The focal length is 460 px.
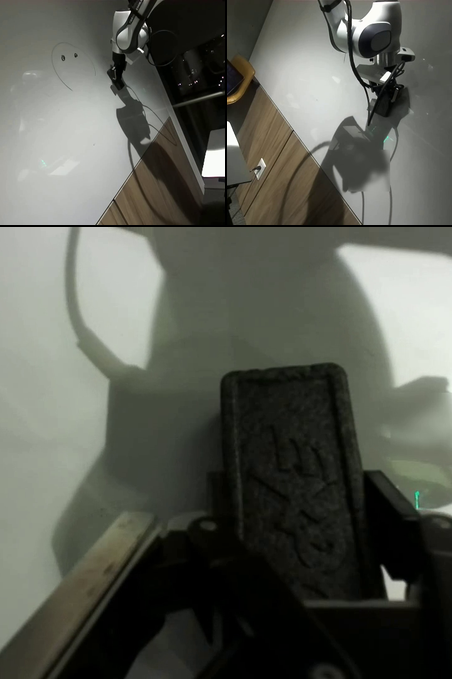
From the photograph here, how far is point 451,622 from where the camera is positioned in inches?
3.24

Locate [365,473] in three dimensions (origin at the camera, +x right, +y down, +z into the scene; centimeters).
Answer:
(5.0, 0.7, 16.5)

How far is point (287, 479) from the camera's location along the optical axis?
0.163m

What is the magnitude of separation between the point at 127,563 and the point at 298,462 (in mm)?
80

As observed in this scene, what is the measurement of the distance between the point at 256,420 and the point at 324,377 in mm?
31

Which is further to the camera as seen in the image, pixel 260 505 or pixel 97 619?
pixel 260 505

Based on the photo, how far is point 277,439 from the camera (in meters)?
0.168

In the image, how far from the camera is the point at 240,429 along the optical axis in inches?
6.60

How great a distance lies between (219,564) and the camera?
100 mm

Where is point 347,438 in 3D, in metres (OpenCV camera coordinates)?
(0.043, -0.005, 0.163)

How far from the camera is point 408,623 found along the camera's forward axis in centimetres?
9.2

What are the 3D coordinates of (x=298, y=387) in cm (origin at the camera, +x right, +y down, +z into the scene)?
(2.7, -2.5, 17.3)

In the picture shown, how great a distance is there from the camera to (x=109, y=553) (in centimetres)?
10.8

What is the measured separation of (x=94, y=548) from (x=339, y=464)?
0.091 metres

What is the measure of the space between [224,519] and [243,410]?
0.184 feet

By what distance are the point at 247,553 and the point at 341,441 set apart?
0.075 m

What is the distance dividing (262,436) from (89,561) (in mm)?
83

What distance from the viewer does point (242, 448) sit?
16.5 cm

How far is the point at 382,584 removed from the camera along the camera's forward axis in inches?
5.79
